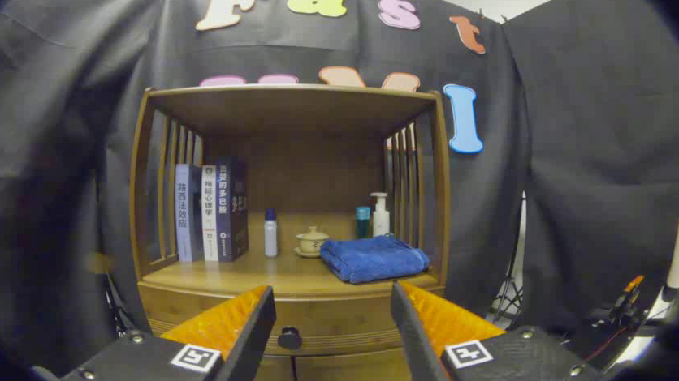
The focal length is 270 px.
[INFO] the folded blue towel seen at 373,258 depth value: 17.6 in.
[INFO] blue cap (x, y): 270,215
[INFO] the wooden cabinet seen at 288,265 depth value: 21.8 in.
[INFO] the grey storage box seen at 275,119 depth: Not in frame.
